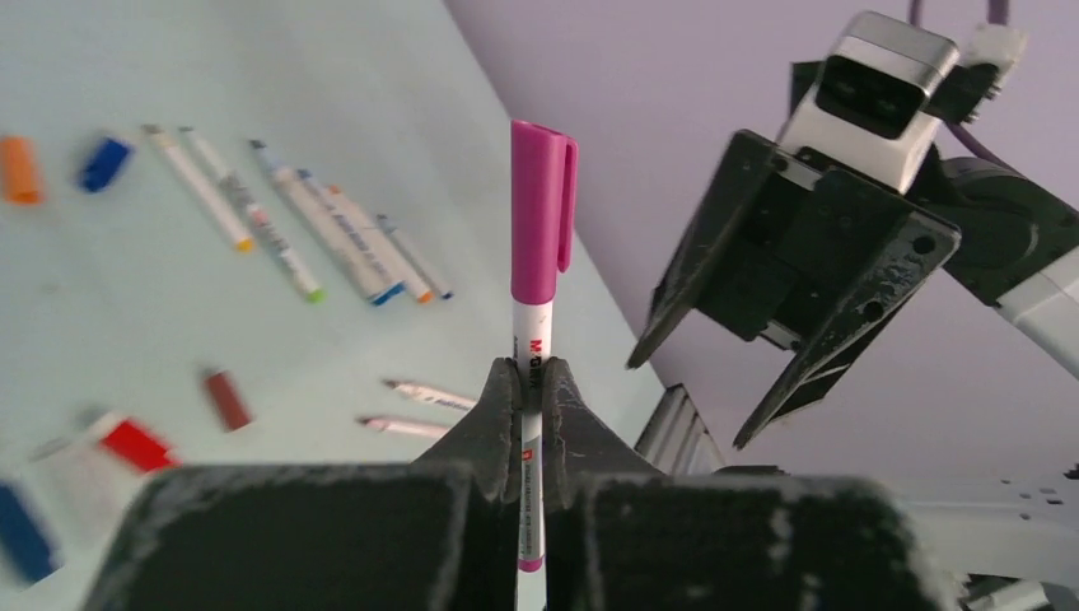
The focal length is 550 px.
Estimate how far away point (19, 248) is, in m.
0.245
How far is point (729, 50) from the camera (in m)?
0.639
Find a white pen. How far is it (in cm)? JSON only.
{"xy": [185, 168], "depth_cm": 31.9}
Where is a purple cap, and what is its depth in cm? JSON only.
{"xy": [541, 149], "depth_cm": 11.2}
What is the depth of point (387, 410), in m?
0.367
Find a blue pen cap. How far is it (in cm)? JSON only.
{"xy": [110, 155], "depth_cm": 28.3}
